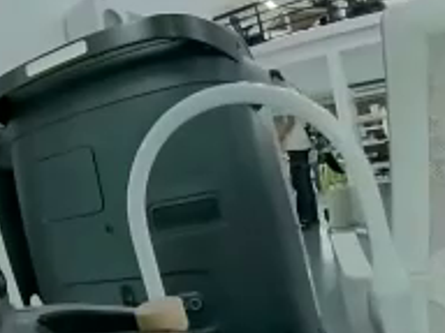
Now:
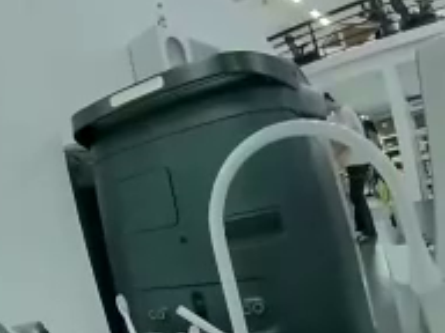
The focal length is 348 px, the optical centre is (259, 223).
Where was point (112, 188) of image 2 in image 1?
[31, 170]
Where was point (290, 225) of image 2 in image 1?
[229, 212]
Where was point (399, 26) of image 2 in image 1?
[345, 13]
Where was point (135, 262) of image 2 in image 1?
[56, 254]
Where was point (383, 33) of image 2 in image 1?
[328, 19]
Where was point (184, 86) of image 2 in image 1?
[111, 52]
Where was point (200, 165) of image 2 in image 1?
[127, 142]
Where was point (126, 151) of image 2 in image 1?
[46, 127]
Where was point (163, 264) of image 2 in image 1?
[86, 256]
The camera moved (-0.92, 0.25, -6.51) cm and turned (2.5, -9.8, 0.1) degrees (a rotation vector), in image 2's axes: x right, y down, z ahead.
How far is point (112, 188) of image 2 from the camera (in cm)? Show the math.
Match in image 1: (31, 170)
Lens distortion: too large to triangulate
Depth by eye ≈ 75.2 cm
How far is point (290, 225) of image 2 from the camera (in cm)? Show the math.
Match in image 1: (229, 212)
Lens distortion: small
Without the rotation = (229, 212) rotated by (-2.5, 9.8, -0.1) degrees = (289, 227)
Parallax in y = 227 - 225 = 2 px, too small to triangulate
Depth by eye ≈ 65.0 cm
